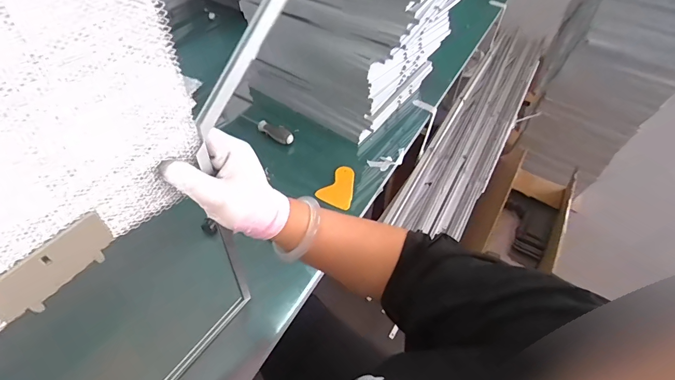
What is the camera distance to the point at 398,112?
880 mm

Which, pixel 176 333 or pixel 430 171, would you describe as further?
pixel 430 171

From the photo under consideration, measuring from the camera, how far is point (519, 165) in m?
1.19

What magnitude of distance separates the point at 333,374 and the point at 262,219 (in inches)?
16.12

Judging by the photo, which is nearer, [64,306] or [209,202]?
[209,202]

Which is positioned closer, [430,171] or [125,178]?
[125,178]

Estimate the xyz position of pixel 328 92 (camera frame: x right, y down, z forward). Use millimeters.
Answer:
(-18, -203, 764)

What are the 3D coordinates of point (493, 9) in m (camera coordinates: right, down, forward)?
(0.569, -0.658, 1.345)

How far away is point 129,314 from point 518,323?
0.64 metres

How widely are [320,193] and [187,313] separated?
0.34 m

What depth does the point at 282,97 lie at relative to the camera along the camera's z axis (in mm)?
871

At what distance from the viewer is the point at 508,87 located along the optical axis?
4.020 ft

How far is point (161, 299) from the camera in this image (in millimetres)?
679

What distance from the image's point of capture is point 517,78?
1277 mm

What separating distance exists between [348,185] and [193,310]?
380mm

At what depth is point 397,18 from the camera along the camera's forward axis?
58.3cm

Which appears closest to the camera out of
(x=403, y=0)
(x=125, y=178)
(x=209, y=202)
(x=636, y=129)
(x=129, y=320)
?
(x=125, y=178)

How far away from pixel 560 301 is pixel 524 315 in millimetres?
26

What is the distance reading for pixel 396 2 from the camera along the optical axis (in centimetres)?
57.1

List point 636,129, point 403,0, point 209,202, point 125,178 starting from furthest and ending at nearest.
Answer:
1. point 636,129
2. point 403,0
3. point 209,202
4. point 125,178

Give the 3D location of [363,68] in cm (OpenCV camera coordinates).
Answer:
(4.6, -21.2, 64.4)

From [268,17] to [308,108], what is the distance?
55.8cm

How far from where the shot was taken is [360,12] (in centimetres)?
60.6
